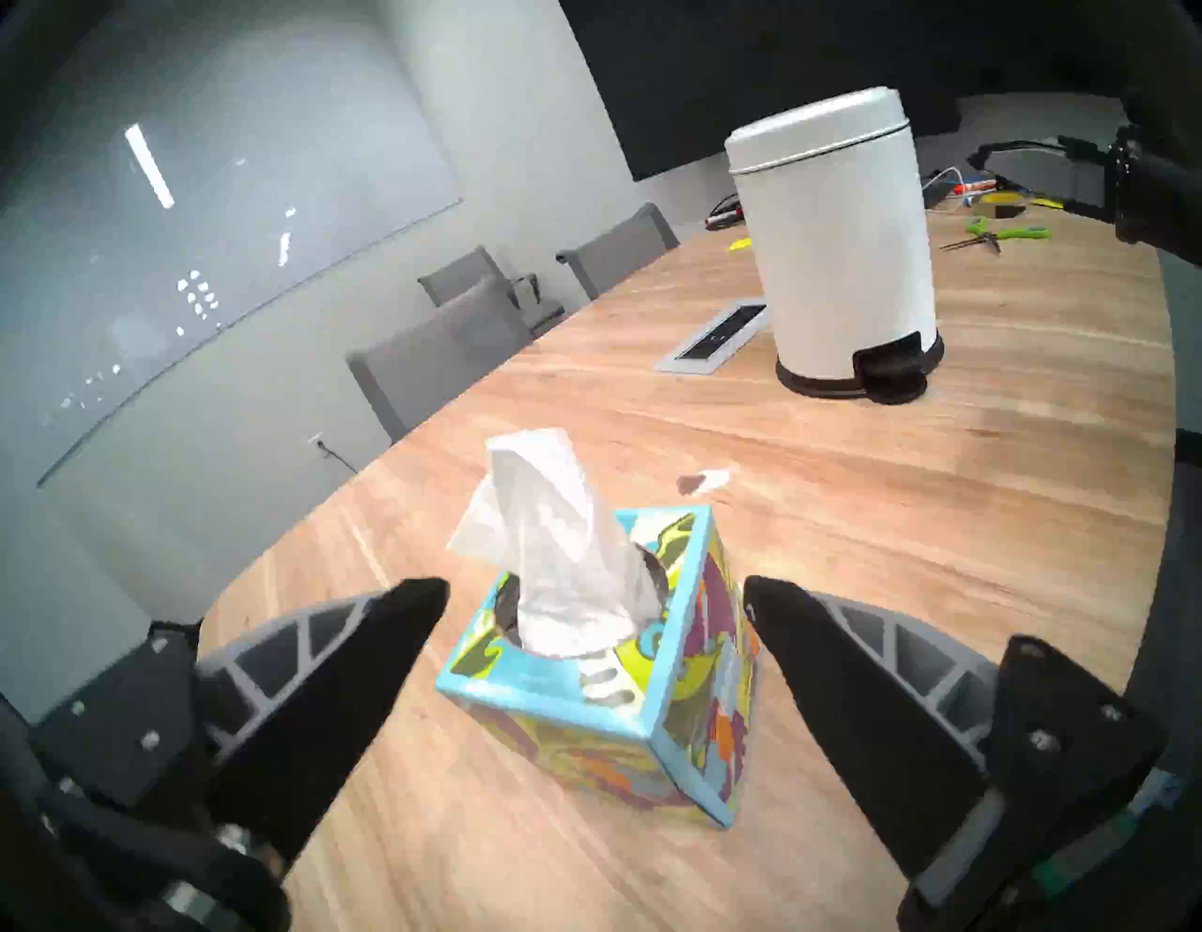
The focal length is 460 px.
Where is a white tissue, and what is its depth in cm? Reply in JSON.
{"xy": [536, 519], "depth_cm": 17.8}
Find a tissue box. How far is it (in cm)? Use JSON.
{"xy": [644, 719], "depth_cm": 15.0}
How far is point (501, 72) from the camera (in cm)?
174.4
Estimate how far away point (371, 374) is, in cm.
112.2
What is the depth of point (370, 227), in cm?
229.6
